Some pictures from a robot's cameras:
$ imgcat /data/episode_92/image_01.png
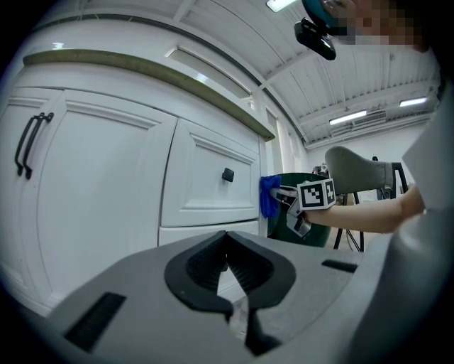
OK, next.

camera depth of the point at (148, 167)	163 mm
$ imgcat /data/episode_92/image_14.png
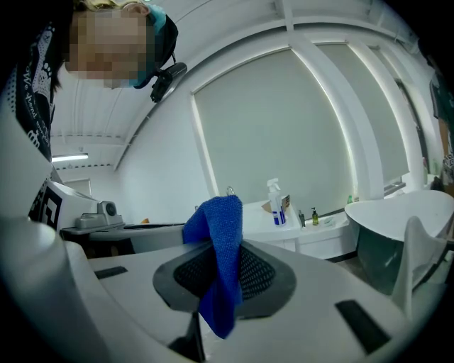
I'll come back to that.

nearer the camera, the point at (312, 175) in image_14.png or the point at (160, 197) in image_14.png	the point at (312, 175) in image_14.png
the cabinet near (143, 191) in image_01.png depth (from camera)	153 mm
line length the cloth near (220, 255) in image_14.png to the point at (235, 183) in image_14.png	1139 mm
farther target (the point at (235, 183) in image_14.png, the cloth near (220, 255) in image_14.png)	the point at (235, 183) in image_14.png
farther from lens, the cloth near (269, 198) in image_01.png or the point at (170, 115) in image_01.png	the cloth near (269, 198) in image_01.png
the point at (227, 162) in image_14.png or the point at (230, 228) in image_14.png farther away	the point at (227, 162) in image_14.png
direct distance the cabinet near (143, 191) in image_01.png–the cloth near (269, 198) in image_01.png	340 mm
